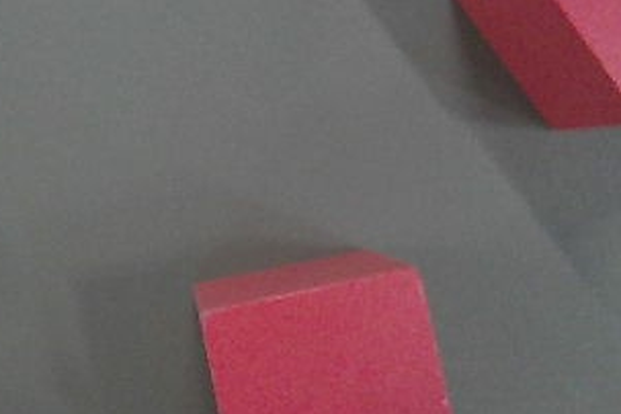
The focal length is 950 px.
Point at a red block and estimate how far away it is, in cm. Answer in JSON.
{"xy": [324, 359], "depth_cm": 20.5}
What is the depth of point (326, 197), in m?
0.262
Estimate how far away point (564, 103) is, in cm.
24.6
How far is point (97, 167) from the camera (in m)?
0.260
